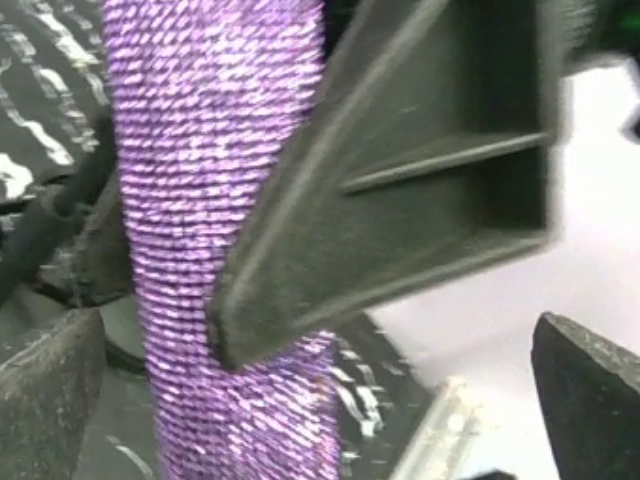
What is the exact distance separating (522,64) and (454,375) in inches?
26.62

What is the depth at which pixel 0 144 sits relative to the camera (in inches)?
22.04

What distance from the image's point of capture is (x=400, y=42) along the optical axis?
0.426ft

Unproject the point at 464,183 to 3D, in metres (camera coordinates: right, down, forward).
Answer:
(0.031, -0.012, 0.157)

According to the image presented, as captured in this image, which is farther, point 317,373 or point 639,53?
point 639,53

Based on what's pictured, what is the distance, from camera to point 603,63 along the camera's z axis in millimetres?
228

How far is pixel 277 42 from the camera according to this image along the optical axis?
126 millimetres

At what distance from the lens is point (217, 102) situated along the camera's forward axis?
0.408 feet

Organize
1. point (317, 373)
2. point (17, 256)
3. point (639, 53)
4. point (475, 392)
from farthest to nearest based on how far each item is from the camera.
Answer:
point (475, 392)
point (17, 256)
point (639, 53)
point (317, 373)

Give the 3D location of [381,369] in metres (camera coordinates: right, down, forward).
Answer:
(0.060, 0.128, 0.726)

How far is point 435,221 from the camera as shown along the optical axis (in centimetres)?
15.2

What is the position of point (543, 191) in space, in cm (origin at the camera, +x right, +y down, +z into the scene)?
(4.7, -1.0, 15.4)

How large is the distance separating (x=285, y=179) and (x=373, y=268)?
0.090 ft

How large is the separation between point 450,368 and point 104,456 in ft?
1.392

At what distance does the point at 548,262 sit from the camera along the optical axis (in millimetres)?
699

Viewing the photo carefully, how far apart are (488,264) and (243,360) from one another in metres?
0.058

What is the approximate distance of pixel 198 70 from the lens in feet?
0.405

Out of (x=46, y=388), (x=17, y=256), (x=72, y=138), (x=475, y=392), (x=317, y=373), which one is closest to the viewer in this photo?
(x=46, y=388)

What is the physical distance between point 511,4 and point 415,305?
635 millimetres

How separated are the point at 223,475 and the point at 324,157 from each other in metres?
0.064

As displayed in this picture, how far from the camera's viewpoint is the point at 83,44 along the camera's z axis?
0.705 m

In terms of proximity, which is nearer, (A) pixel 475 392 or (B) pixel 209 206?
(B) pixel 209 206

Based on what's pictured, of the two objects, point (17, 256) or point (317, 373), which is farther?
point (17, 256)
